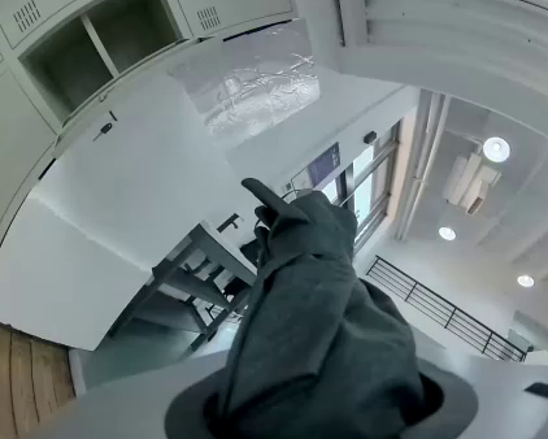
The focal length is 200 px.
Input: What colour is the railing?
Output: Black
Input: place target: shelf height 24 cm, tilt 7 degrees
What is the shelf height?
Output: 24 cm
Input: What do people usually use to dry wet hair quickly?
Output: A hair dryer
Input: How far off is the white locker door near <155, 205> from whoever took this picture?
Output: Around 0.62 m
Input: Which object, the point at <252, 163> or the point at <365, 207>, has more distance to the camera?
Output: The point at <365, 207>
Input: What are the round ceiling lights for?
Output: They are used to light up the room.
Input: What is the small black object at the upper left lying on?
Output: A white surface
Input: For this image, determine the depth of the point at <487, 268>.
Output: Around 3.31 m
